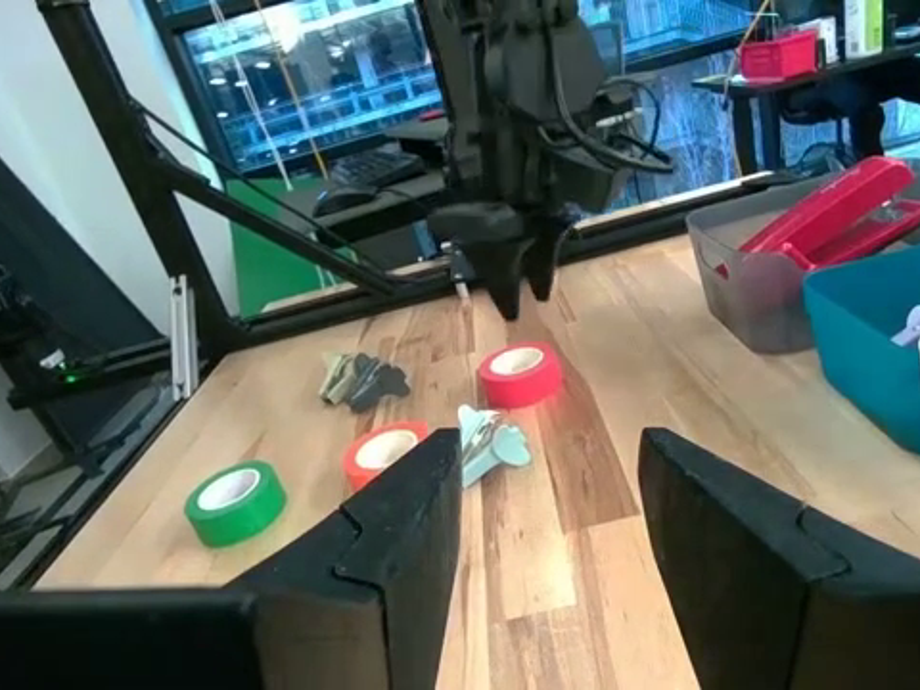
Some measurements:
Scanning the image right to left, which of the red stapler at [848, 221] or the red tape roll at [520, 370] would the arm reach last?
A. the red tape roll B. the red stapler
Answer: A
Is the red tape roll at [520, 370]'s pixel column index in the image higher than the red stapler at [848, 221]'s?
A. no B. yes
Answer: A
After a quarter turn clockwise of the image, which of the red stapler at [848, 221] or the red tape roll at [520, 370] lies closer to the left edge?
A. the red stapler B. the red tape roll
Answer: B
